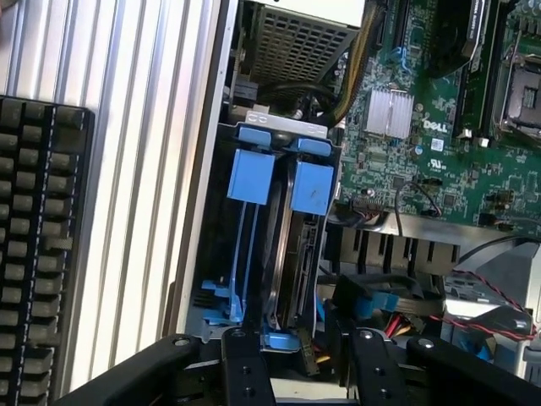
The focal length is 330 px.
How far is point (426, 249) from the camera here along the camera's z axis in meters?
0.256

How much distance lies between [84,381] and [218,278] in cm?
21.7

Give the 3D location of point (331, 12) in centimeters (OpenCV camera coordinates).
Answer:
(3.2, -9.9, 16.8)

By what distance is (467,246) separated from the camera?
357 mm

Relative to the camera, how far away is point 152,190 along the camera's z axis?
323 mm

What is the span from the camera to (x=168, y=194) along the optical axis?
32.6cm

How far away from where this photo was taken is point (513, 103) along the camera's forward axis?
1.134 ft

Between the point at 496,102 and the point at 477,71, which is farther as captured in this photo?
the point at 496,102

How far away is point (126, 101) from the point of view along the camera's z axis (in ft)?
1.043

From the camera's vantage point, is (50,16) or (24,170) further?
(50,16)

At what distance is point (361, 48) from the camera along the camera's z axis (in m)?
0.240

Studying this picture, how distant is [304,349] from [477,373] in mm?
104

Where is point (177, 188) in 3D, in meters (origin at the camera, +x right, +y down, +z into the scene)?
(-0.090, -0.018, 0.327)

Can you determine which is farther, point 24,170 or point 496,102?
point 496,102

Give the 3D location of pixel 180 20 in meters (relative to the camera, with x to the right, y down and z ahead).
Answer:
(-0.088, -0.182, 0.323)

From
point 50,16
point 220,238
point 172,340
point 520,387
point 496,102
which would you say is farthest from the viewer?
point 496,102

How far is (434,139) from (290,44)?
210 mm

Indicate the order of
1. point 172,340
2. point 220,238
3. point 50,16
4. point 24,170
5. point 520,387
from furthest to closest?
1. point 50,16
2. point 24,170
3. point 220,238
4. point 172,340
5. point 520,387

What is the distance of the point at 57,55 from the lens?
30.8 centimetres

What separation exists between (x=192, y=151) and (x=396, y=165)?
0.665ft

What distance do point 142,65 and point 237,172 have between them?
216 millimetres

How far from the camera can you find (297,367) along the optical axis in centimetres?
17.4

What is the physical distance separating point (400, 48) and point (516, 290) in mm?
237
